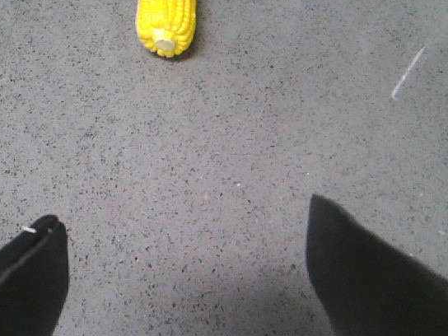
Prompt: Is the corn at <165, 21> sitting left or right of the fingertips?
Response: left

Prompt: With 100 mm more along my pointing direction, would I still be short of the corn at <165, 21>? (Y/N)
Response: Y

